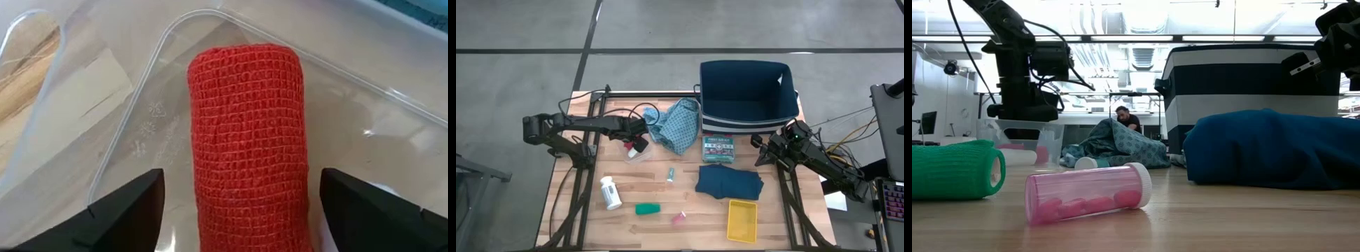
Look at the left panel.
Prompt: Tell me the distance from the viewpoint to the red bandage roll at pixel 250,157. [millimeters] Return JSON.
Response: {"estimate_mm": 93}

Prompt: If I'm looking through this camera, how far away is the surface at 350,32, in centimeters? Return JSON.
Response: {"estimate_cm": 13.0}

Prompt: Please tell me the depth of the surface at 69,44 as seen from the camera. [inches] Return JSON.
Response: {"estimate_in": 5.8}

